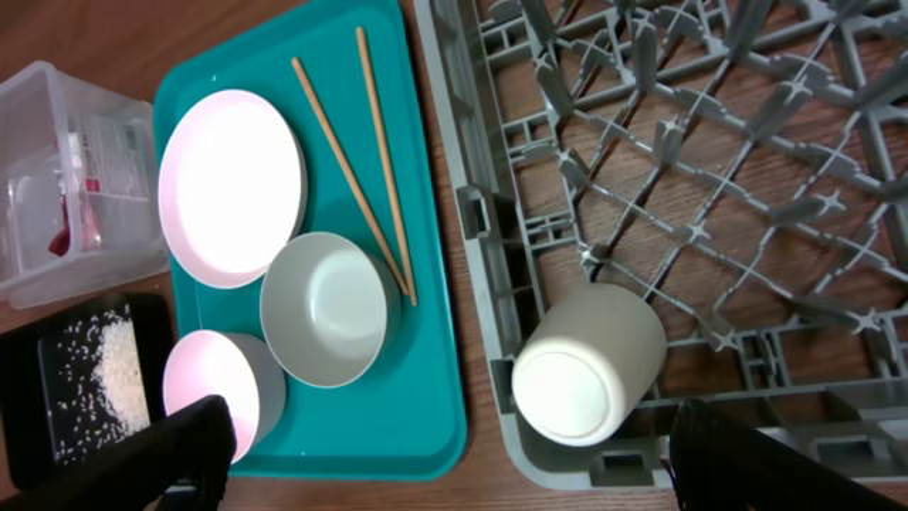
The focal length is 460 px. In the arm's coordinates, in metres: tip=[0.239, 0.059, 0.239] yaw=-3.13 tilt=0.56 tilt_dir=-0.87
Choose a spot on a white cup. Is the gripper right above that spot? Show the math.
White cup: at (589, 365)
Where the gripper would land: (560, 322)
Offset right in the image ~ 0.016 m
Offset up in the image ~ -0.016 m
Image right, in the arm's axes = (cos(yaw), sin(yaw)) = (cos(-3.13), sin(-3.13)) = (-1.000, -0.012)
Image up, in the arm's axes = (-sin(yaw), cos(yaw)) = (0.012, -1.000)
Move = offset right * image right + offset up * image up = 0.016 * (-1.000, -0.012) + (-0.016) * (0.012, -1.000) = (-0.016, 0.016) m
Goal = tip + move = (0.239, 0.059) + (-0.016, 0.016) = (0.223, 0.075) m
Distance to move = sqrt((-0.016)**2 + 0.016**2) = 0.023 m
Lined up (within 0.02 m)? 0.023 >= 0.02, so no
